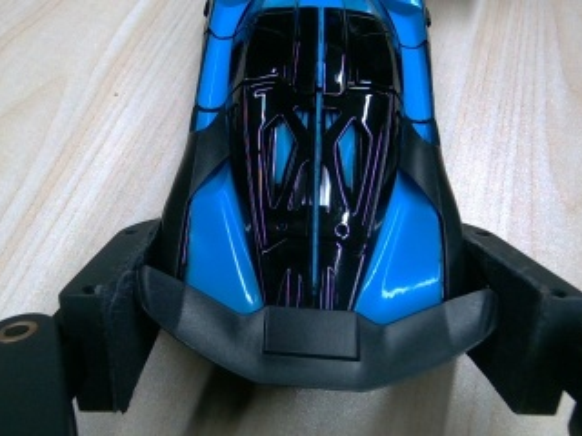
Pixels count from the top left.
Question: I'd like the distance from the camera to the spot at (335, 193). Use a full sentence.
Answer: From the look of it, the spot at (335, 193) is 7.6 cm from the camera.

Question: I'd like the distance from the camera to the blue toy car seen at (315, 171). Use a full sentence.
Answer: From the look of it, the blue toy car seen at (315, 171) is 7.7 cm from the camera.

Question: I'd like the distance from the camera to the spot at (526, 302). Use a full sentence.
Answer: From the look of it, the spot at (526, 302) is 6.6 cm from the camera.

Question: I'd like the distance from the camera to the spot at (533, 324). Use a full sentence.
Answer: From the look of it, the spot at (533, 324) is 6.5 cm from the camera.

